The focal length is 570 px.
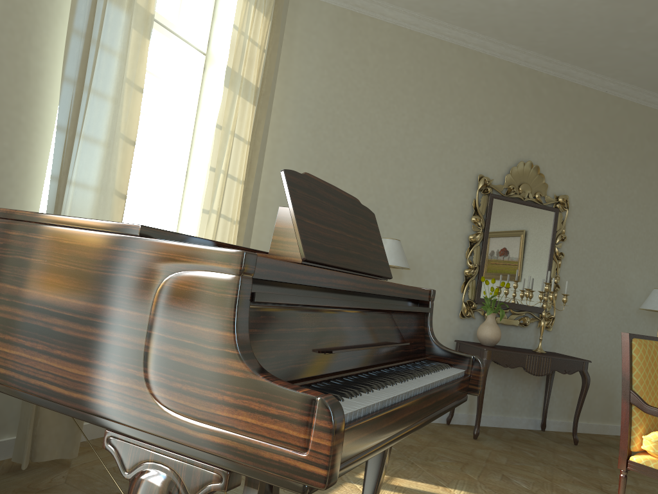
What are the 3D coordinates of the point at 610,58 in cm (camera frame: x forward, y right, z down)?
(539, 266, -178)

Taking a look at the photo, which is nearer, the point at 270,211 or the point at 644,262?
the point at 270,211

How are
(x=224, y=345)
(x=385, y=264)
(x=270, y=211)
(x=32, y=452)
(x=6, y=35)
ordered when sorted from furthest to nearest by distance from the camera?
(x=270, y=211)
(x=32, y=452)
(x=6, y=35)
(x=385, y=264)
(x=224, y=345)

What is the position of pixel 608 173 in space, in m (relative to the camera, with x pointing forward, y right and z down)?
(5.92, 2.90, -0.76)

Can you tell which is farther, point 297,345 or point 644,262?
point 644,262

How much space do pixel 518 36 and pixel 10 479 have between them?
5.09 metres

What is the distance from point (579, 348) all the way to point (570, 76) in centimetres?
275

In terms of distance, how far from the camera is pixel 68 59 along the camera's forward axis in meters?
2.77

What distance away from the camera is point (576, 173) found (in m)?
5.78

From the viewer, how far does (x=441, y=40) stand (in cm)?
528

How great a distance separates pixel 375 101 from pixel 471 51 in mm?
1137

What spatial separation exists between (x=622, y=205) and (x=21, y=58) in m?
5.62

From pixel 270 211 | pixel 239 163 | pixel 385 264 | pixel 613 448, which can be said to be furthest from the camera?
pixel 613 448

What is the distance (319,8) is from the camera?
488 centimetres

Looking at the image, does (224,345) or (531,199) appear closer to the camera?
(224,345)

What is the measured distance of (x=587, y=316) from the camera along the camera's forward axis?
19.1 ft

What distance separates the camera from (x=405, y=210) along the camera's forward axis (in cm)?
514

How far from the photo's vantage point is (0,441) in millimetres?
2829

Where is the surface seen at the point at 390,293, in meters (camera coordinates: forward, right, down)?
(1.97, 0.21, 0.16)

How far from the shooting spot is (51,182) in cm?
278

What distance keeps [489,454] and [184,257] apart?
3.87m

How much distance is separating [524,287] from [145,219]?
11.7 ft

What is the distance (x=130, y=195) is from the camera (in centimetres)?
386
